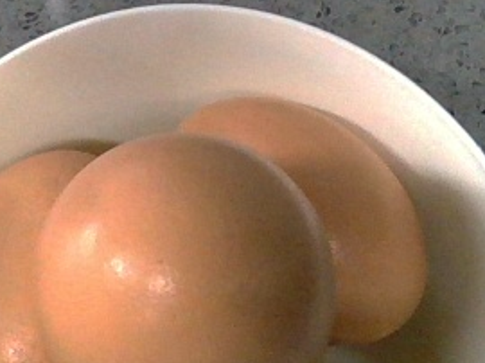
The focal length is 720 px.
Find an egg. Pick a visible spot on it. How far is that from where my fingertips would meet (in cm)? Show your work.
Where the fingertips would meet: at (230, 252), depth ~ 10.0 cm
Egg: at (185, 290), depth ~ 8.9 cm
Forward = object depth - fingertip depth = 8.9 - 10.0 = -1.1 cm
Right of the fingertips ~ -0.6 cm
Down from the fingertips ~ 0.2 cm
Straight-line distance = sqrt(forward**2 + right**2 + down**2) = sqrt((-1.1)**2 + (-0.6)**2 + 0.2**2) = 1.3 cm
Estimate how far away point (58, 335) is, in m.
0.10
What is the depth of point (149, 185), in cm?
9.3
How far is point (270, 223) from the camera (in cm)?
9.4
